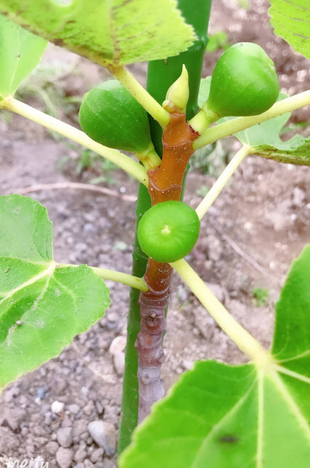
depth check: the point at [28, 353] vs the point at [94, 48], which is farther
the point at [28, 353]
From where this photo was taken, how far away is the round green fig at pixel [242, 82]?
22.3 centimetres
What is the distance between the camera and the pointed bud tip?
22.6 centimetres
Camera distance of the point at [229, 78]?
22.5 centimetres
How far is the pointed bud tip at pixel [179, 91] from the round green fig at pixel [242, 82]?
2.6 centimetres
